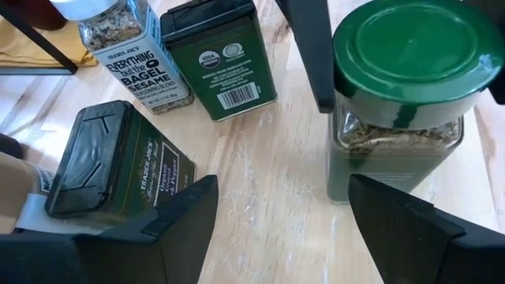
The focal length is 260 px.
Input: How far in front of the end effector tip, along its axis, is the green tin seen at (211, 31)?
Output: 62 mm.
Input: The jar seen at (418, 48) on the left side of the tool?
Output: No.
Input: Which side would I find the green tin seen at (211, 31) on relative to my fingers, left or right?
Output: Left.
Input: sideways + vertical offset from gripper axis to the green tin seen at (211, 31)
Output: Left: 35 mm, up: 67 mm.
